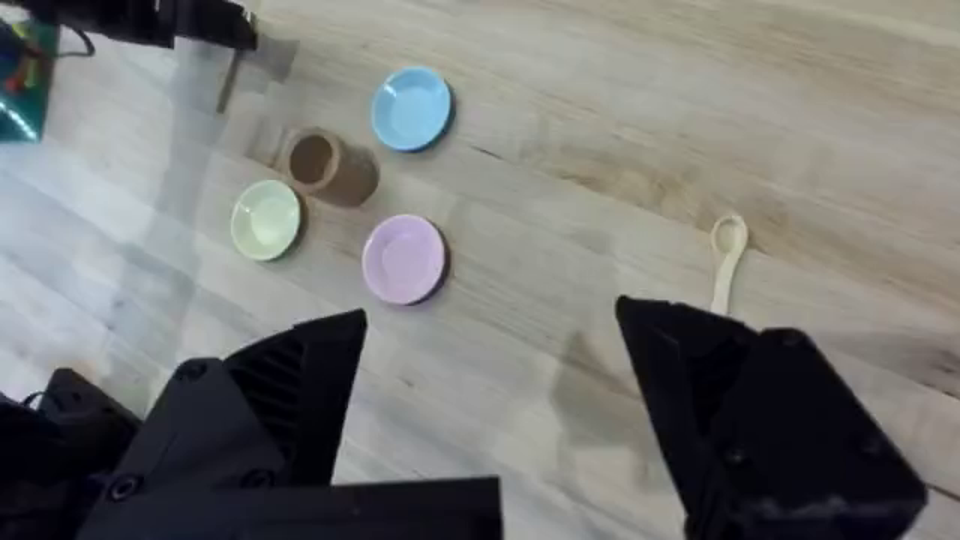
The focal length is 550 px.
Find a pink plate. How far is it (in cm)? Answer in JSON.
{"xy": [405, 252], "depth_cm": 48.2}
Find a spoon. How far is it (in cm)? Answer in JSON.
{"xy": [731, 233], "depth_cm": 40.4}
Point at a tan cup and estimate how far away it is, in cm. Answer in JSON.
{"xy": [327, 167], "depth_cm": 49.3}
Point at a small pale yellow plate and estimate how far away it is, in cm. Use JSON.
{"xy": [264, 222], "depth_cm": 53.8}
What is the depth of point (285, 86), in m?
0.560
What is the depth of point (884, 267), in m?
0.373
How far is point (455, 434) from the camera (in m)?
0.452
